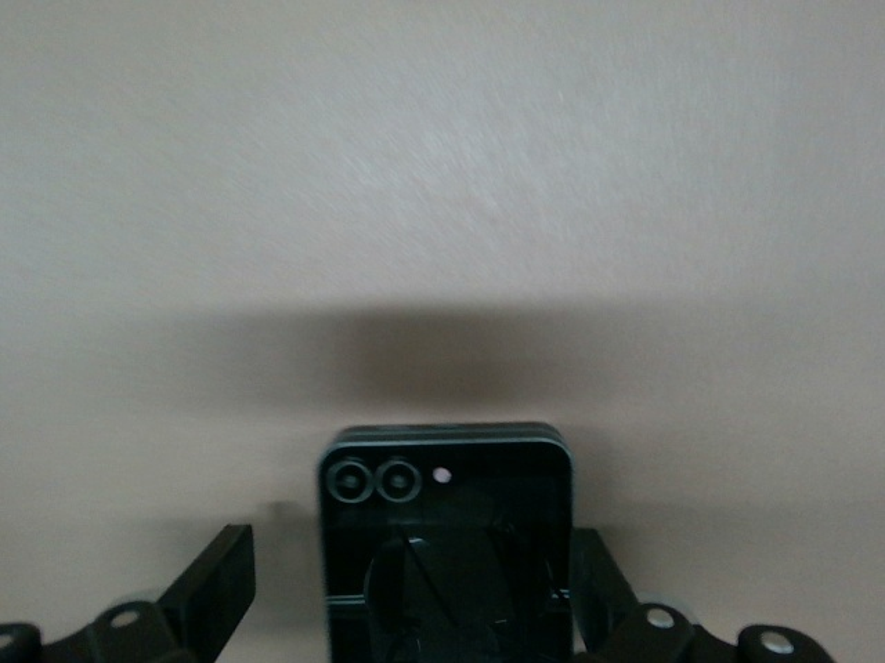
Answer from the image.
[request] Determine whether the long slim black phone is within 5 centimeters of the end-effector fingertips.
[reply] Yes
